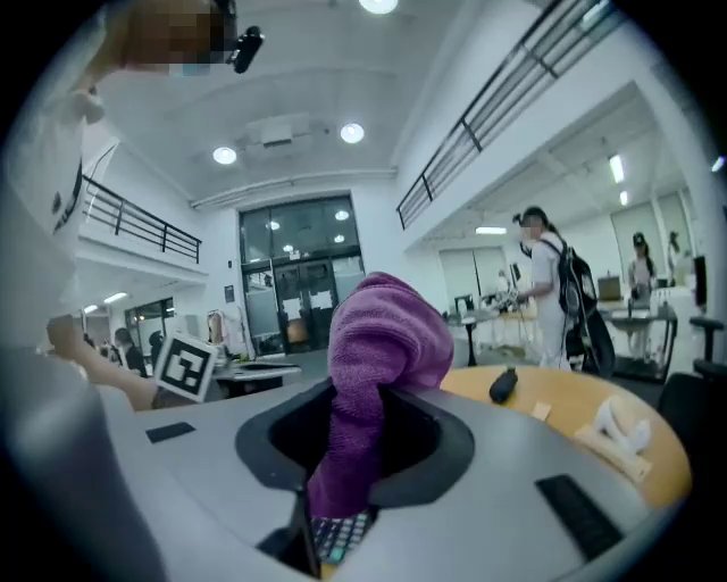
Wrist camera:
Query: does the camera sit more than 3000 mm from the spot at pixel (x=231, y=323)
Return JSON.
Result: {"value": true}
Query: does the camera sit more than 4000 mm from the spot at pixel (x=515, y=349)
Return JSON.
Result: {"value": false}
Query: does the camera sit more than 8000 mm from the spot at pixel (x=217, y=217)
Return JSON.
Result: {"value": false}
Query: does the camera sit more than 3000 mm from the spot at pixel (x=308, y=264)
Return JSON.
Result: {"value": true}
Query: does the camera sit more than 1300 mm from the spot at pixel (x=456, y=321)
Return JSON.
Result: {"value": true}
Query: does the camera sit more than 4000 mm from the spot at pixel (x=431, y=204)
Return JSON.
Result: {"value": false}
